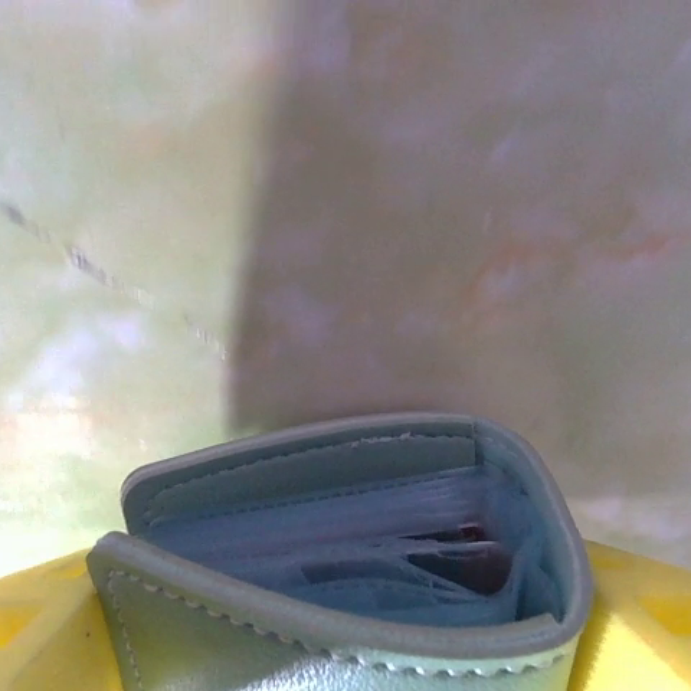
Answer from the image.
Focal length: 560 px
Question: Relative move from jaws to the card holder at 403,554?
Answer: Right: 1.0cm, up: 0.9cm, back: 0.6cm.

